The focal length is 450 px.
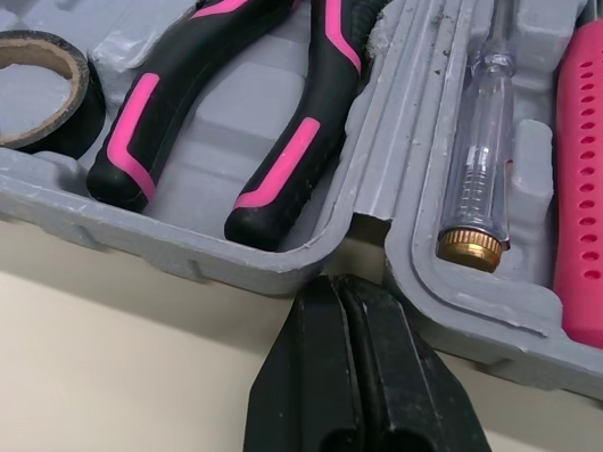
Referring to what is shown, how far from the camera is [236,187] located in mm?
110

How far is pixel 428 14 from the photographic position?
123 millimetres

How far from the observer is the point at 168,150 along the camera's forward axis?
0.353 ft

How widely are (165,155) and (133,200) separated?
0.016m

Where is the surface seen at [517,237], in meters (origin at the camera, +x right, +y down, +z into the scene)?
(0.050, 0.003, 0.105)

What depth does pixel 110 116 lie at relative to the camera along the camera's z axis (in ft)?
0.387

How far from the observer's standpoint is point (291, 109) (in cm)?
11.9

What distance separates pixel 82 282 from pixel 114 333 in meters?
0.015

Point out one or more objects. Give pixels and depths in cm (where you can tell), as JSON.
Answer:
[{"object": "tool case", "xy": [58, 192], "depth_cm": 8.6}, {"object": "clear tester screwdriver", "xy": [479, 141]}]

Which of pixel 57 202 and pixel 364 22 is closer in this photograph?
pixel 57 202

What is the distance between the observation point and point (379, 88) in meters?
0.109

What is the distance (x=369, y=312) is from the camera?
0.258 feet

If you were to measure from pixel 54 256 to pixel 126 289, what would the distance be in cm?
2.0

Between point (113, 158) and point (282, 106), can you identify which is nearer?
point (113, 158)

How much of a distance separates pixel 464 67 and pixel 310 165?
0.050 m

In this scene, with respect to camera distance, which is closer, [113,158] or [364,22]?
[113,158]

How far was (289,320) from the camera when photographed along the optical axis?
82 millimetres

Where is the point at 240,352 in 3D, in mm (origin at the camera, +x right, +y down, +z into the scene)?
(-13, 26, 93)
